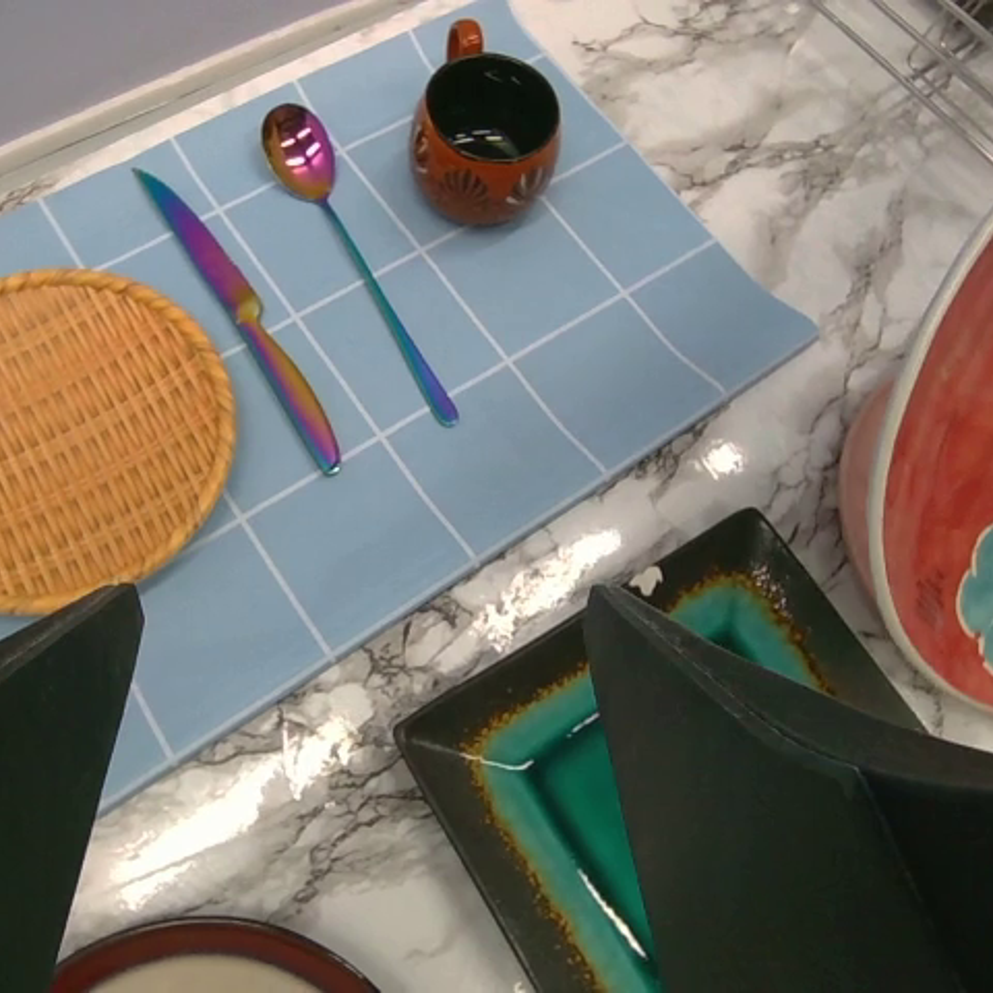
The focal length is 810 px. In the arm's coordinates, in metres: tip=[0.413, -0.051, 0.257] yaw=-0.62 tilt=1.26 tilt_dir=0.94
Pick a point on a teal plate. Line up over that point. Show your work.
Teal plate: at (505, 754)
Spot straight below the gripper: (356, 744)
Offset right in the picture ~ 0.065 m
Offset up in the picture ~ -0.005 m
Picture right, in the arm's axes = (cos(yaw), sin(yaw)) = (cos(-0.62), sin(-0.62)) = (0.814, -0.581)
Picture up, in the arm's axes = (-sin(yaw), cos(yaw)) = (0.581, 0.814)
Move = offset right * picture right + offset up * picture up = 0.065 * (0.814, -0.581) + (-0.005) * (0.581, 0.814) = (0.050, -0.042) m
New position = tip + move = (0.413, -0.051) + (0.050, -0.042) = (0.463, -0.093) m
Distance to move = sqrt(0.050**2 + (-0.042)**2) = 0.065 m
Already lined up (within 0.02 m)? 0.065 >= 0.02, so no
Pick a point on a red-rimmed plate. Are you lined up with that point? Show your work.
Red-rimmed plate: at (193, 952)
Spot straight below the gripper: (356, 744)
Offset right in the picture ~ -0.065 m
Offset up in the picture ~ -0.083 m
Picture right, in the arm's axes = (cos(yaw), sin(yaw)) = (cos(-0.62), sin(-0.62)) = (0.814, -0.581)
Picture up, in the arm's axes = (-sin(yaw), cos(yaw)) = (0.581, 0.814)
Move = offset right * picture right + offset up * picture up = -0.065 * (0.814, -0.581) + (-0.083) * (0.581, 0.814) = (-0.101, -0.030) m
New position = tip + move = (0.413, -0.051) + (-0.101, -0.030) = (0.312, -0.081) m
Distance to move = sqrt((-0.101)**2 + (-0.030)**2) = 0.105 m
Lined up (within 0.02 m)? 0.105 >= 0.02, so no
